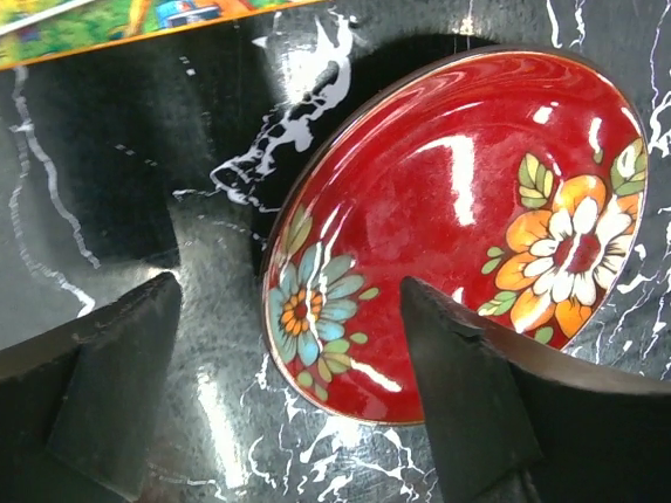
For alignment with the glossy red-brown round plate @ 487,180, what lateral step should the arm take? No need to be exact. right: 0.07 m
Along the approach axis only, how far from the fingertips to the glossy red-brown round plate @ 487,180? No need to be exact. 0.04 m
